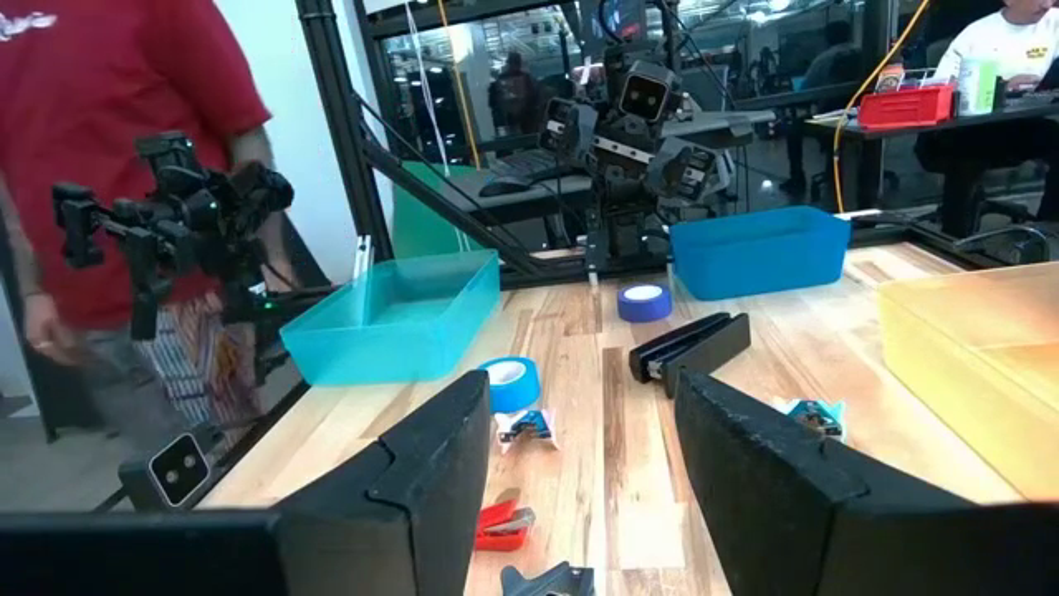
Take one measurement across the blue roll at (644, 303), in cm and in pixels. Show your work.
Real size ~ 6.2 cm
Edges: (618, 303), (672, 303)
Apparent size = 672 - 618 = 54 px
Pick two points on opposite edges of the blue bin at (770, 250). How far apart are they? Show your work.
Real size ~ 19.0 cm
Edges: (676, 265), (850, 239)
Apparent size = sqrt((850 - 676)**2 + (265 - 239)**2) = 176 px
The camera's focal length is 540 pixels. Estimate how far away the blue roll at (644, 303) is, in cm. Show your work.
Distance = focal length * real size / apparent size = 540 * 6.2 / 54 = 62.0 cm
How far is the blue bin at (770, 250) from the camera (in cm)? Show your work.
Distance = focal length * real size / apparent size = 540 * 19.0 / 176 = 58.3 cm
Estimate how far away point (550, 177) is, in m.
1.243
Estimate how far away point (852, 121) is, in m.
2.422
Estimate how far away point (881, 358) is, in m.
0.454
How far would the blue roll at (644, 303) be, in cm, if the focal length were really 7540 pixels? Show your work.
Distance = focal length * real size / apparent size = 7540 * 6.2 / 54 = 865.7 cm
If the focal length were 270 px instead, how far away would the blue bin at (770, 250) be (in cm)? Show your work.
Distance = focal length * real size / apparent size = 270 * 19.0 / 176 = 29.1 cm
